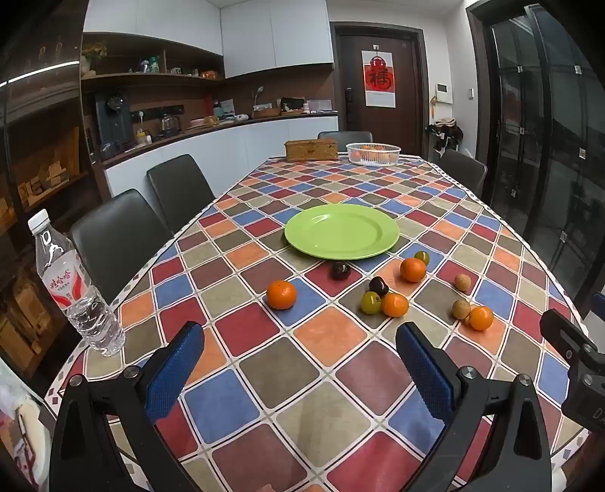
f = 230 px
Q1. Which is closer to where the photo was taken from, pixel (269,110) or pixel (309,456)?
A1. Pixel (309,456)

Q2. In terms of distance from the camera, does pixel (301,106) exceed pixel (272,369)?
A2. Yes

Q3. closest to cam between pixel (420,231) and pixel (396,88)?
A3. Pixel (420,231)

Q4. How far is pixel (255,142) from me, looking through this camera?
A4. Approximately 2.00 metres

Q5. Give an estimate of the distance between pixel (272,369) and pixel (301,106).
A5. Approximately 2.32 metres

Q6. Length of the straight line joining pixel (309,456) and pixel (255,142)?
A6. Approximately 2.29 metres

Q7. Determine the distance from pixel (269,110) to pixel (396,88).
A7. Approximately 1.39 metres

